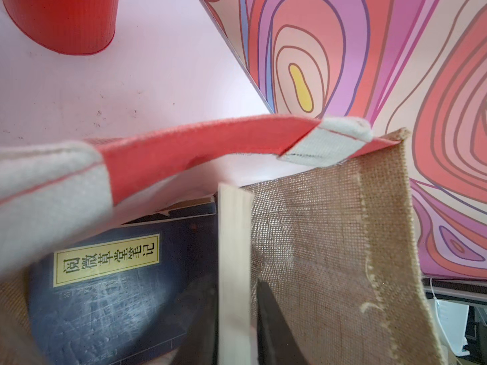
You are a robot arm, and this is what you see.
**To get my fingers lined up with the navy book @ (115,302), which way and how far do I move sideways, in cm? Answer in JSON. Positive means right.**
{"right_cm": -12.6}

**Do we move right or left to line up with the red pen cup @ (59,5)? Answer in JSON.**
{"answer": "left"}

**Relative to where the hand is now, is the canvas bag @ (8,202) left or right? Answer in JSON.**
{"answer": "left"}

**The navy book @ (115,302): still ahead of the fingertips after they advance 20 centimetres in the direction they face? Answer in JSON.**
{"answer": false}

**What's the camera depth reading for the canvas bag @ (8,202), in cm? Answer in JSON.**
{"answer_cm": 5.7}

